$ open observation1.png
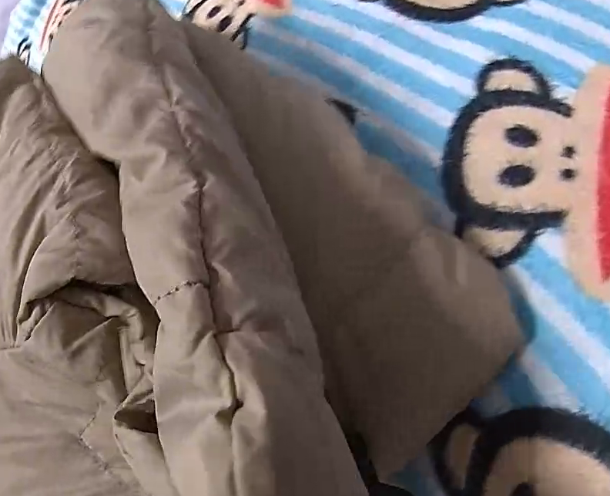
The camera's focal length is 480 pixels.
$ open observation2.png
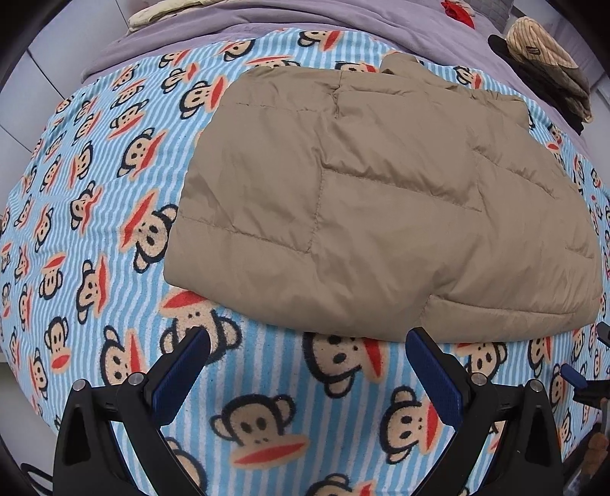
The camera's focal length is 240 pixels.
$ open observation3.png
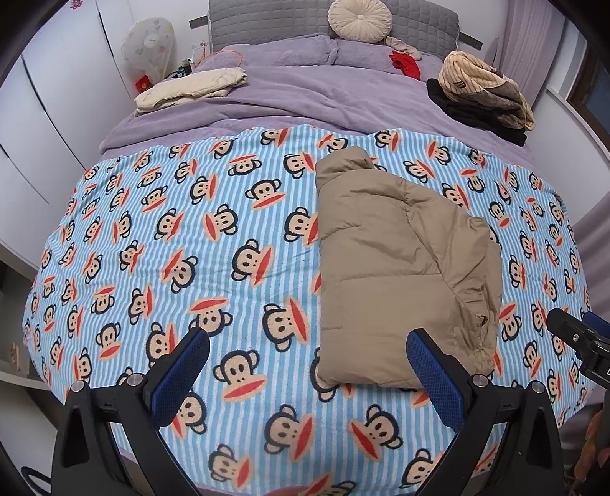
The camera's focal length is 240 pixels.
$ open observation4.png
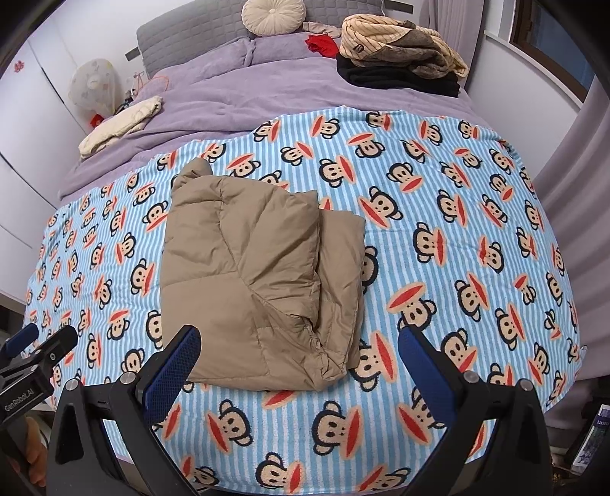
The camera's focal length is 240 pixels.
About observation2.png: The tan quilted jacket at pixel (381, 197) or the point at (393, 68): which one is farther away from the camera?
The point at (393, 68)
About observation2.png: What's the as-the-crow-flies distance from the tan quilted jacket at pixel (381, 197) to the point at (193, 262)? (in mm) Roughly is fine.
139 mm
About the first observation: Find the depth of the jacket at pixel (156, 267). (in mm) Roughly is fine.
97 mm
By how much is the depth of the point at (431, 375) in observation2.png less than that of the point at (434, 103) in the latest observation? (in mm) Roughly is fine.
455 mm
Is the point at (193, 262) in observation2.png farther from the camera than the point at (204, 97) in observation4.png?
No
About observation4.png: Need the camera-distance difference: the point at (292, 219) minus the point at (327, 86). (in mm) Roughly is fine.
-319 mm
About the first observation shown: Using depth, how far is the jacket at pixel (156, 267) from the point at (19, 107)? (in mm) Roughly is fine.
110 mm
